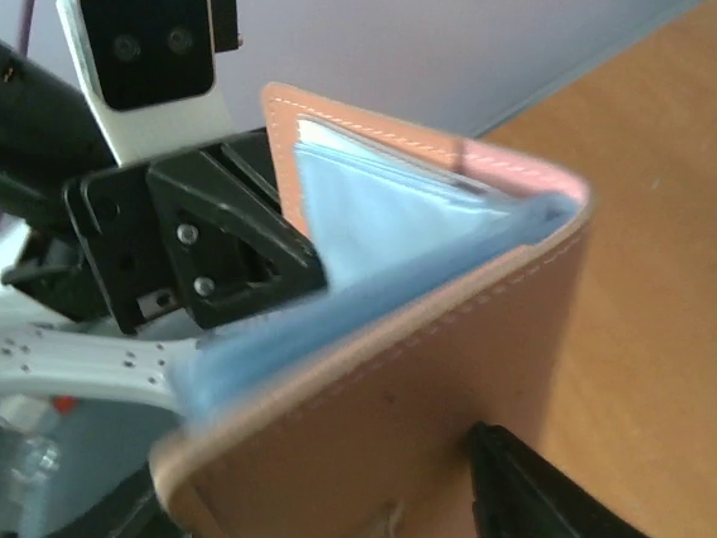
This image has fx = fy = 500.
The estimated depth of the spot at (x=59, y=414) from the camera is 79 cm.
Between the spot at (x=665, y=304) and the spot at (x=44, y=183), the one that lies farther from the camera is the spot at (x=665, y=304).
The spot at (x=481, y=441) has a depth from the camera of 9 cm.
